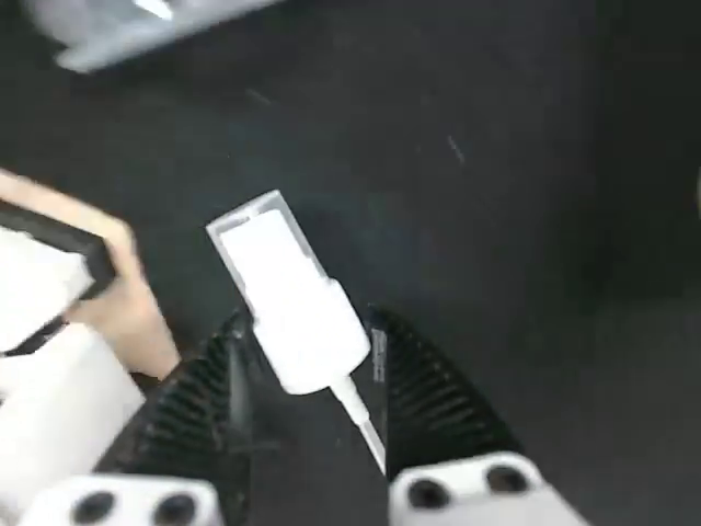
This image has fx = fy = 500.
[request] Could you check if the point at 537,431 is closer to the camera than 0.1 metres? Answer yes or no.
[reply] No
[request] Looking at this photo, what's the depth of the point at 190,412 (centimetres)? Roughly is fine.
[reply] Around 10 centimetres
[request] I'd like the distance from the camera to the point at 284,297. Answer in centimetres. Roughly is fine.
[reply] Around 12 centimetres
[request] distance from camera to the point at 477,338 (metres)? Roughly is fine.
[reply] Around 0.16 metres
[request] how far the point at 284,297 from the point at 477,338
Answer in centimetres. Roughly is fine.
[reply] Around 7 centimetres
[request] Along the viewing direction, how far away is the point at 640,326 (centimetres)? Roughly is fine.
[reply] Around 16 centimetres
